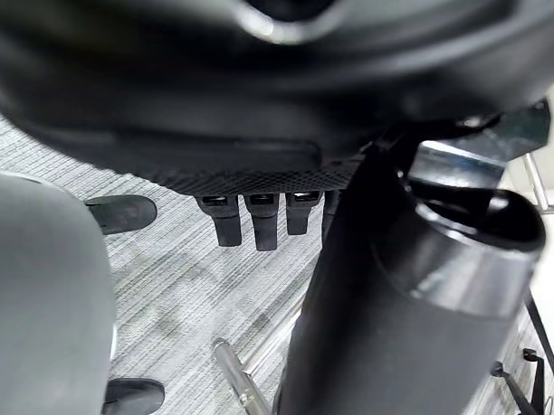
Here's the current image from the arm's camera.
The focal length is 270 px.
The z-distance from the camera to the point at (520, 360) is 1136 mm.
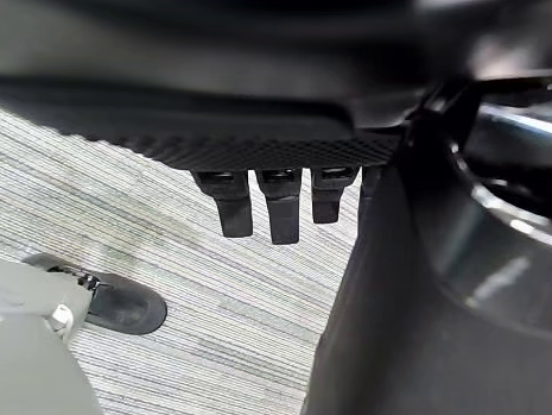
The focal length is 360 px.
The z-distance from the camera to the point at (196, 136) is 79 mm.
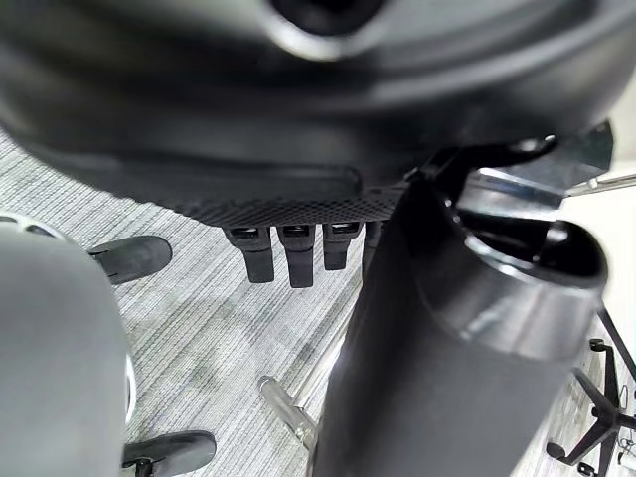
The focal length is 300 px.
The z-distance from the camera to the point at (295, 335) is 706 mm.
